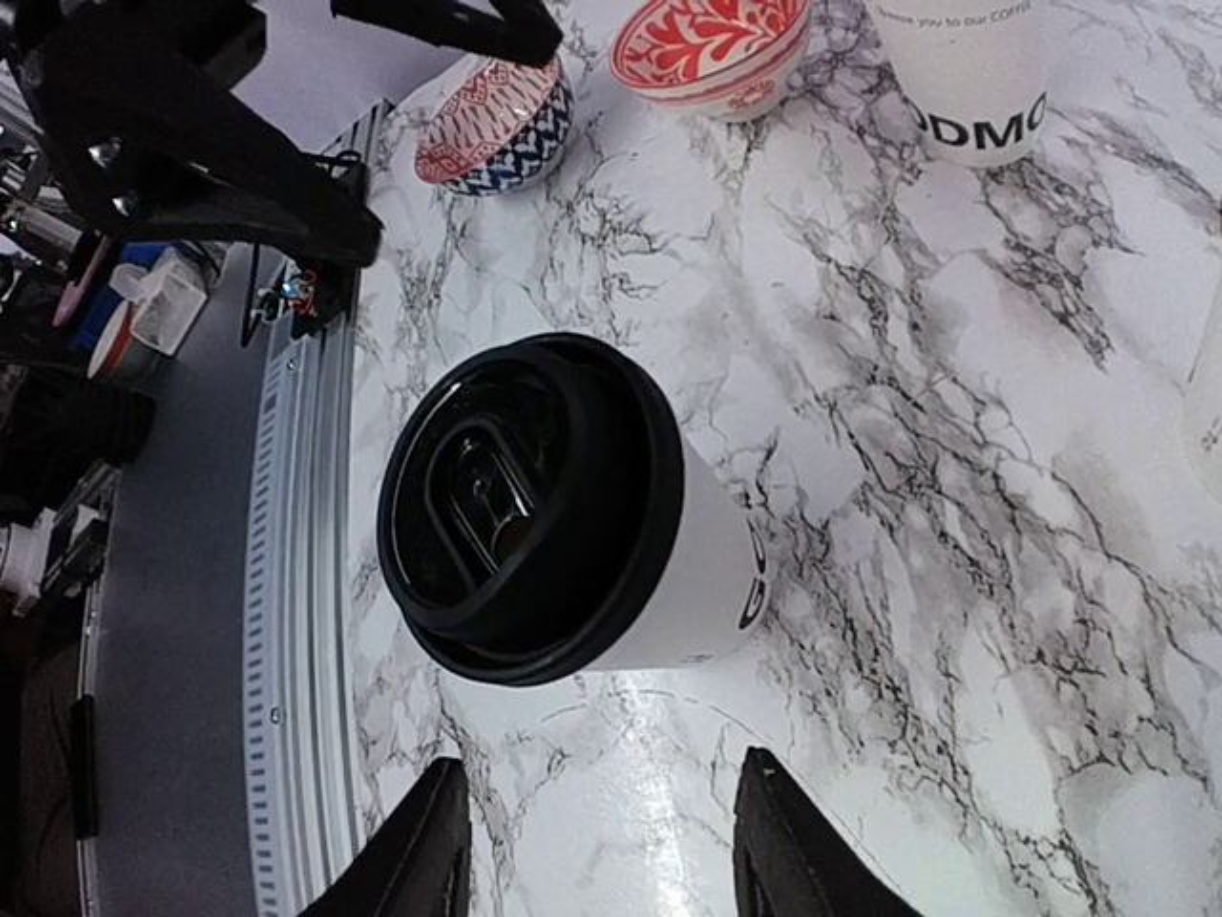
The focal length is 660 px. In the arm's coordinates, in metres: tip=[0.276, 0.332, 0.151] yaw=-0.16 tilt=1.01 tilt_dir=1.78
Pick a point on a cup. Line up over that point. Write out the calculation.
Cup: pixel (969, 58)
Where the gripper would land: (805, 757)
Gap right in the image ≈ 0.122 m
Gap up in the image ≈ 0.215 m
Image right, in the arm's axes = (cos(yaw), sin(yaw)) = (cos(-0.16), sin(-0.16)) = (0.987, -0.159)
Image up, in the arm's axes = (-sin(yaw), cos(yaw)) = (0.159, 0.987)
Move = gap right · image right + gap up · image up = 0.122 · (0.987, -0.159) + 0.215 · (0.159, 0.987) = (0.155, 0.193) m
New position = tip + move = (0.276, 0.332) + (0.155, 0.193) = (0.431, 0.525) m
Distance to move = √(0.155² + 0.193²) = 0.248 m
Lined up before moving (within 0.02 m)? 0.248 ≥ 0.02, so no
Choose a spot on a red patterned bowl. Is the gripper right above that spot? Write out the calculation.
Red patterned bowl: pixel (697, 56)
Where the gripper would land: (805, 757)
Gap right in the image ≈ 0.009 m (measured parallel to the ground, though from here the point appears left of the landing spot)
Gap up in the image ≈ 0.365 m
Image right, in the arm's axes = (cos(yaw), sin(yaw)) = (cos(-0.16), sin(-0.16)) = (0.987, -0.159)
Image up, in the arm's axes = (-sin(yaw), cos(yaw)) = (0.159, 0.987)
Move = gap right · image right + gap up · image up = 0.009 · (0.987, -0.159) + 0.365 · (0.159, 0.987) = (0.067, 0.359) m
New position = tip + move = (0.276, 0.332) + (0.067, 0.359) = (0.343, 0.691) m
Distance to move = √(0.067² + 0.359²) = 0.365 m
Lined up (within 0.02 m)? 0.365 ≥ 0.02, so no
